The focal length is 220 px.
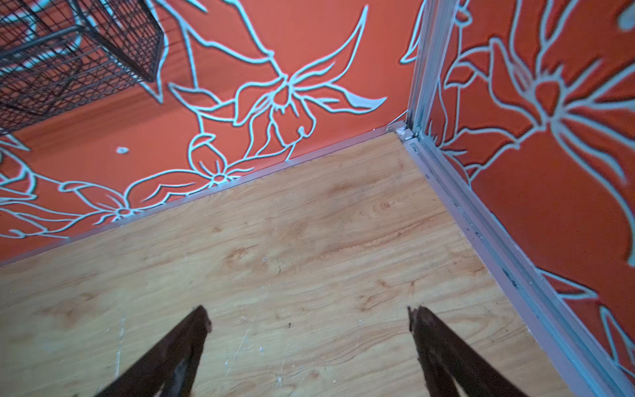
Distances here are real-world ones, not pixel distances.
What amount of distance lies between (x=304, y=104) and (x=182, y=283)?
1.225ft

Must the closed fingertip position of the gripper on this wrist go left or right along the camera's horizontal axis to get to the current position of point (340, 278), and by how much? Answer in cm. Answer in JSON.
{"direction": "right", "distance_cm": 4.6}

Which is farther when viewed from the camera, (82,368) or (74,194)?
(74,194)

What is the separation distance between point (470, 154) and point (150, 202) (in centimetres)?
67.0

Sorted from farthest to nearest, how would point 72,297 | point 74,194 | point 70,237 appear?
1. point 70,237
2. point 74,194
3. point 72,297

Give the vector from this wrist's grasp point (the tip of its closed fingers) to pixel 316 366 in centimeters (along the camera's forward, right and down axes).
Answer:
(19.1, 0.9, 16.0)

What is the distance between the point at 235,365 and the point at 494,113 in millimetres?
498

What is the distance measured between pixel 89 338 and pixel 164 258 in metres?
0.152

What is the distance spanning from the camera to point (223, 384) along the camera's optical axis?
0.971 feet

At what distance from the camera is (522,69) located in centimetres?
27.0

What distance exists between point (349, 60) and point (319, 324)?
0.398 m

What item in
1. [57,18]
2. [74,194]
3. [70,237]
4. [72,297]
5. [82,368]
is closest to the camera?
[57,18]

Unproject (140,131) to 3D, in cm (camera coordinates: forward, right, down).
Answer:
(39.0, -29.8, -9.9)

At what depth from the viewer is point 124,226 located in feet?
1.595

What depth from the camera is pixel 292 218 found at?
0.411m

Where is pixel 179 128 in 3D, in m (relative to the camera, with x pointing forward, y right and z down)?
(0.402, -0.236, -0.108)

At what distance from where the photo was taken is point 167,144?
419 millimetres

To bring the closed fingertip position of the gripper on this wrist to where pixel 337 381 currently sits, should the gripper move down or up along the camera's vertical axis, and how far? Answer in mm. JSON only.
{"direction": "down", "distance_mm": 168}

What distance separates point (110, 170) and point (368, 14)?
531 mm

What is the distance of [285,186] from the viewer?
455 mm

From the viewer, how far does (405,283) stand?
0.316 metres

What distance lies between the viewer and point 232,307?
347 mm

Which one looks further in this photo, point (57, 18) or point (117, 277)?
point (117, 277)

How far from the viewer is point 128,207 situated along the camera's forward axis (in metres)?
0.508

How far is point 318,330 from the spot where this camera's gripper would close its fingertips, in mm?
249

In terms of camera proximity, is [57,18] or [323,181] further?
[323,181]

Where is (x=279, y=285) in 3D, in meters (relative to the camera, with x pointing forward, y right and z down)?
(0.351, -0.049, 0.138)
